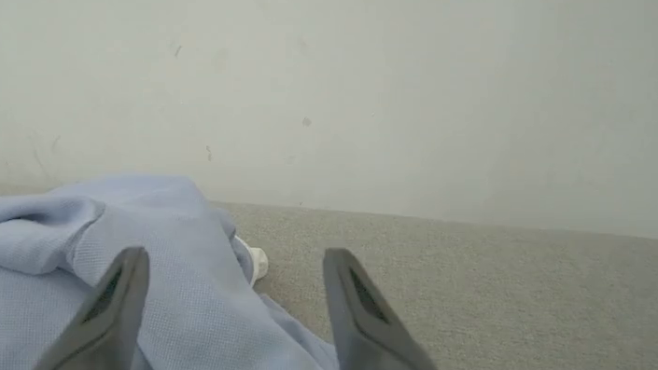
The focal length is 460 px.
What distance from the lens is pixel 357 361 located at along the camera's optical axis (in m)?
0.084

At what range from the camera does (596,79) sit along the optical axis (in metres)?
0.521

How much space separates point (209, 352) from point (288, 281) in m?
0.160

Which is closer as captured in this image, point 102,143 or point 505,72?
point 505,72

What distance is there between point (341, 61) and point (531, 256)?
0.901ft

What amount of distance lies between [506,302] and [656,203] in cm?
35.3

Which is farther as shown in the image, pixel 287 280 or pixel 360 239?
pixel 360 239

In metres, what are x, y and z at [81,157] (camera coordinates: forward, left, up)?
(0.602, 0.347, 0.040)

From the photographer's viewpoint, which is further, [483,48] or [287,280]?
[483,48]

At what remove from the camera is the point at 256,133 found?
0.570 meters

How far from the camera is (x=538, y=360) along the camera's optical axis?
280mm

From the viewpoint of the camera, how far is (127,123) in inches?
22.64

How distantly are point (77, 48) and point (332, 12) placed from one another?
31.4 cm

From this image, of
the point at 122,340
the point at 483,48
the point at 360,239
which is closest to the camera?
the point at 122,340

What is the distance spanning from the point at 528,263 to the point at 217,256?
11.06 inches

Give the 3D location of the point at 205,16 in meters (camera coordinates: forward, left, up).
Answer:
(0.510, 0.138, 0.191)

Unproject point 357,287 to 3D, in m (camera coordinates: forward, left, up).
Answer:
(0.096, -0.005, -0.021)

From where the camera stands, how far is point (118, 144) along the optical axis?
1.938 ft

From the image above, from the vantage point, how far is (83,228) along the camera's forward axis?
16.0 cm

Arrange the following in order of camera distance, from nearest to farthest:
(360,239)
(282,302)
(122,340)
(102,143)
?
1. (122,340)
2. (282,302)
3. (360,239)
4. (102,143)

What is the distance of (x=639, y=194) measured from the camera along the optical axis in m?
0.575

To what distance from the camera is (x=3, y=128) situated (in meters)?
0.590

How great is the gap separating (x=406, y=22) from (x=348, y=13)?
6.0 centimetres
